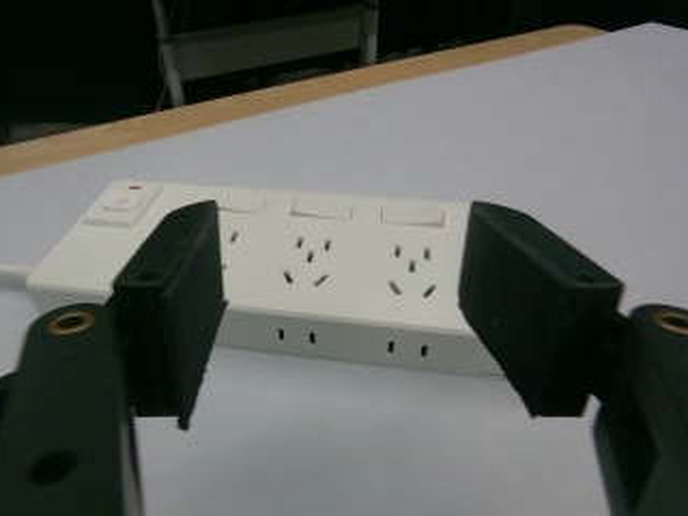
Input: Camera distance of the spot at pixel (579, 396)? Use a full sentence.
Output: Seen from the camera, the spot at pixel (579, 396) lies at a depth of 85 millimetres.
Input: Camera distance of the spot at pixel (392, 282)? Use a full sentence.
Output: Seen from the camera, the spot at pixel (392, 282) lies at a depth of 194 millimetres.
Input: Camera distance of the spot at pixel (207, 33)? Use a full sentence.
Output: Seen from the camera, the spot at pixel (207, 33) lies at a depth of 1632 millimetres.
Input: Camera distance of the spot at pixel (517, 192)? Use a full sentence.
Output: Seen from the camera, the spot at pixel (517, 192) lies at a depth of 294 millimetres.
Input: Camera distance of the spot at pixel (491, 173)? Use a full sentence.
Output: Seen from the camera, the spot at pixel (491, 173) lies at a depth of 312 millimetres.
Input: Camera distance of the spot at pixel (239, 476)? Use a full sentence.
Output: Seen from the camera, the spot at pixel (239, 476) lies at a depth of 155 millimetres.
